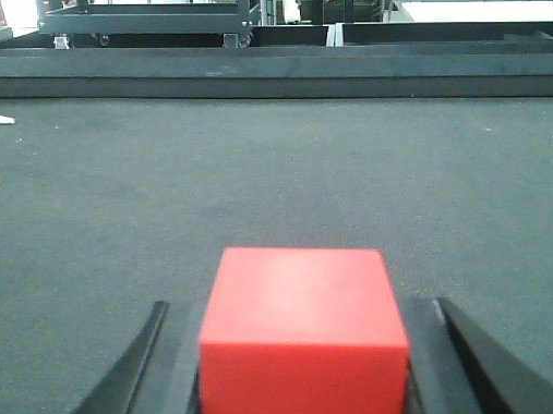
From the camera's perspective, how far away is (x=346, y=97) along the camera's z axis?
1.005m

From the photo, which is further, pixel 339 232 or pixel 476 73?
pixel 476 73

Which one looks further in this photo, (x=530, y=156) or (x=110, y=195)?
(x=530, y=156)

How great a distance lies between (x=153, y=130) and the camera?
894 mm

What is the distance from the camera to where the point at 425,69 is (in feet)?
3.166

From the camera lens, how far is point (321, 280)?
100mm

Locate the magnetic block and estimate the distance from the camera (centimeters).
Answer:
(301,350), 8.4 centimeters

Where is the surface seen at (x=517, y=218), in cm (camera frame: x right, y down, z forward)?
(26.7, 1.3, 59.3)

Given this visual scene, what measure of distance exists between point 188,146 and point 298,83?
283 mm

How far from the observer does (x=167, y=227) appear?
1.977ft

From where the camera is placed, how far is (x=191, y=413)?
0.081 m

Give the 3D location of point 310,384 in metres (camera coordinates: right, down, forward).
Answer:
(0.005, 0.028, 0.087)

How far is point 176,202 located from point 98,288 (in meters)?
0.178

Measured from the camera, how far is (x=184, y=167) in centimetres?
75.2

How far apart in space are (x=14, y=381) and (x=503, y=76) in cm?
89.2

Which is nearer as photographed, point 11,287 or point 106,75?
point 11,287

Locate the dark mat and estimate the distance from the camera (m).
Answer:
(295, 185), 0.687 m

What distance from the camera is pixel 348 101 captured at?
1.001 metres

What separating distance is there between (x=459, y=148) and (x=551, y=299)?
1.157ft
